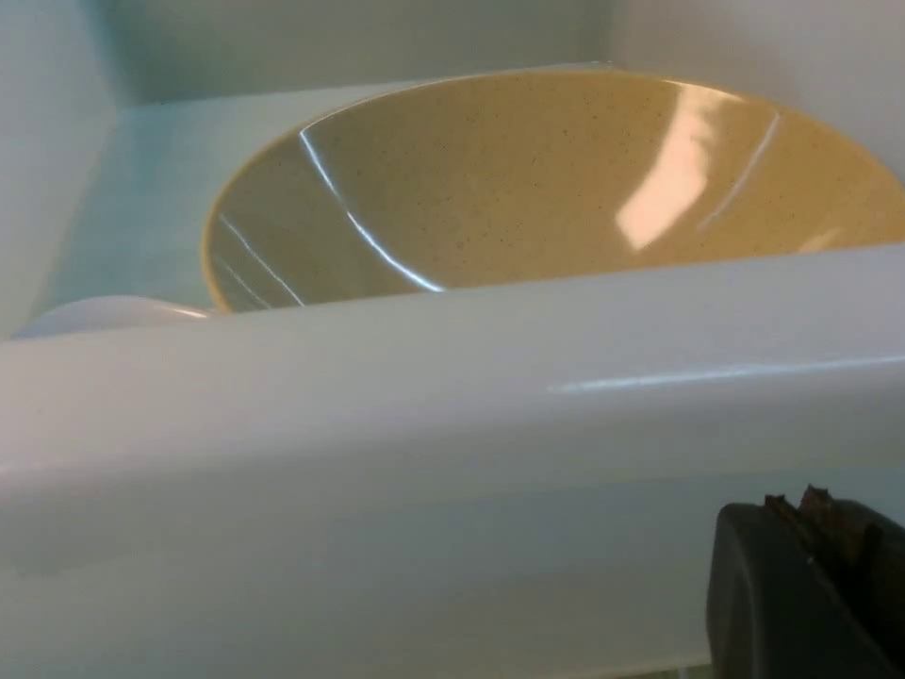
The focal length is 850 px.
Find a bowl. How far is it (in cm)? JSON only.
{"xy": [557, 179], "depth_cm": 37.2}
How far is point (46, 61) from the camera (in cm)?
45.8
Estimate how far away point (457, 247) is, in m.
0.369
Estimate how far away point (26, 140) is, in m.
0.421
